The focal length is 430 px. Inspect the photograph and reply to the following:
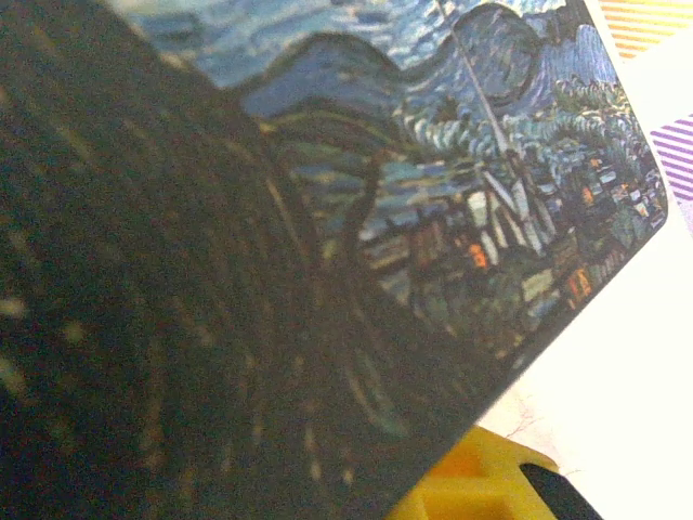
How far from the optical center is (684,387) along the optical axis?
0.28 m

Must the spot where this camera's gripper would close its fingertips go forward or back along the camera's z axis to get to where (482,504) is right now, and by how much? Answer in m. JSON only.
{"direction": "back", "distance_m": 0.038}

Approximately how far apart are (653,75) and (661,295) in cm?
30.9

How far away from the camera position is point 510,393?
0.17 metres

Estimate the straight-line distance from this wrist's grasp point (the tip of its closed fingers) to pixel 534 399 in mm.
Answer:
116

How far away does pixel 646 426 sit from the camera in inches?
9.14

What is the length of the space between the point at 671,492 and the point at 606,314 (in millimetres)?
98

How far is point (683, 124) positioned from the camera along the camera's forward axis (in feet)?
1.50

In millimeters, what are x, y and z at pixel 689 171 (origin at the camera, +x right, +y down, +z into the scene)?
(381, -98, 459)

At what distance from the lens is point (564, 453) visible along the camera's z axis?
177mm

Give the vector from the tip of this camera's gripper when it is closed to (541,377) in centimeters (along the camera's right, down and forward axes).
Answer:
(8.7, 1.5, 9.0)

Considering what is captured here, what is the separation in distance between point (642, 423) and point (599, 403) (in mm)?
48

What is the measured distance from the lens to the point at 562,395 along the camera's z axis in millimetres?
189

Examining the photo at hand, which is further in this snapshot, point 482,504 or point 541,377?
point 541,377

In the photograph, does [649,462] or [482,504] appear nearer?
[482,504]

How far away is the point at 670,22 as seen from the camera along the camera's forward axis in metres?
0.46

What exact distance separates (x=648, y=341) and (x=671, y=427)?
5.1 centimetres

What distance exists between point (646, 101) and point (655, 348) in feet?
1.14

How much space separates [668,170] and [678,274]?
18.6cm

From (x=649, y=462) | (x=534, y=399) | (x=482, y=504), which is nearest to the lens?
(x=482, y=504)

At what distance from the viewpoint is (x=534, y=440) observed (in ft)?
0.55

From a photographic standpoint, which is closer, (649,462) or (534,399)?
(534,399)

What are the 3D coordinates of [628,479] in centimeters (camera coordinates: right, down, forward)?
(14.0, 10.6, 20.4)

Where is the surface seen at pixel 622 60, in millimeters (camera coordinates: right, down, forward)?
(330, -236, 493)

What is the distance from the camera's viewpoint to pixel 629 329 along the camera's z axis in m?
0.26

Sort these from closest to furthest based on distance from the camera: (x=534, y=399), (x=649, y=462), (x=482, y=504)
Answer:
(x=482, y=504), (x=534, y=399), (x=649, y=462)
